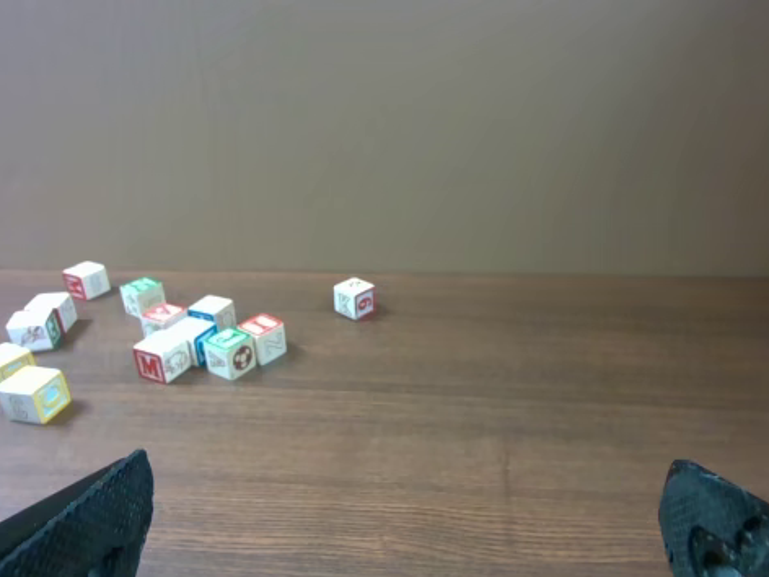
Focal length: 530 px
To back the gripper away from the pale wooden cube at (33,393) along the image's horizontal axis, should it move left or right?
right
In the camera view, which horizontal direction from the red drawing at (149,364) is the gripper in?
right
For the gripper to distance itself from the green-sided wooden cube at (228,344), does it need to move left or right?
right
